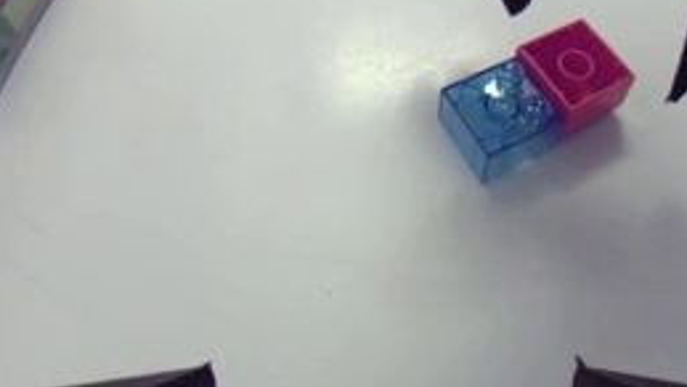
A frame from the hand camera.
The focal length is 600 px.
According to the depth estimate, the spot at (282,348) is 18.9 centimeters from the camera.
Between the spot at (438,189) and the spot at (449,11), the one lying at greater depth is the spot at (449,11).
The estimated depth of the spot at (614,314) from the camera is 18.1 centimeters.
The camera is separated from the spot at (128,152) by 23.0 centimeters.
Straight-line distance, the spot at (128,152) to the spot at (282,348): 10.2 centimeters.
